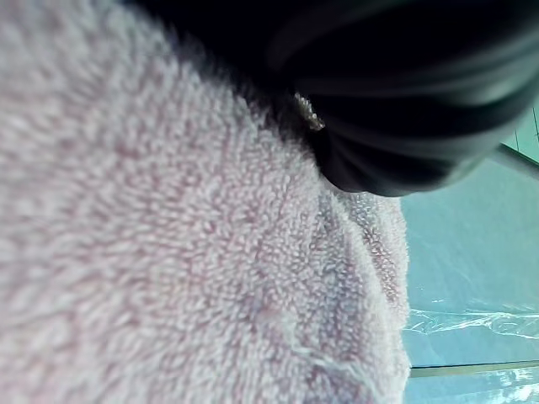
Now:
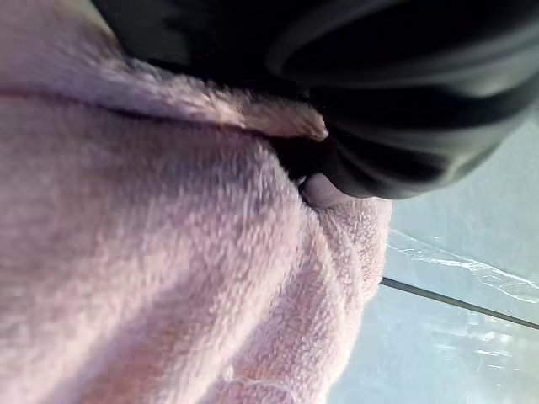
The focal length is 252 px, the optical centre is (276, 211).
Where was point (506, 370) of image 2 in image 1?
out of view
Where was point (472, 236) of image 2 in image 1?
[474, 287]
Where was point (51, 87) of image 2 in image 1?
out of view
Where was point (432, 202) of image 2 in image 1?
[425, 264]
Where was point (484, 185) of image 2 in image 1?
[467, 231]
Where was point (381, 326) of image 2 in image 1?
out of view
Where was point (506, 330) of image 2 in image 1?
[538, 377]
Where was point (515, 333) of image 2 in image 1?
out of view
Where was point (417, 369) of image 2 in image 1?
out of view
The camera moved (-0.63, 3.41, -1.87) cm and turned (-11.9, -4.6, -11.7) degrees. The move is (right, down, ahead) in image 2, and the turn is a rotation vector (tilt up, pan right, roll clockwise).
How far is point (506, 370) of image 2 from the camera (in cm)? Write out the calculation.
Same point in image 1: out of view, so can't triangulate
Depth: about 29.2 cm
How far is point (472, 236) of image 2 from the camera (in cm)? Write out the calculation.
Same point in image 1: (474, 287)
Lens distortion: small
Corrected for the turn = (474, 287) rotated by (11.9, 4.6, 11.7) degrees = (481, 276)
Parallax in y = 276 - 236 = 40 px
Pixels from centre = 276 - 211 = 65 px
Depth = (focal length * move down - pixels from centre * move ahead) / parallax = (252 * 3.41 - 65 * (-1.87)) / 40 = (859.32 - (-121.55)) / 40 = 980.87 / 40 = 24.5 cm
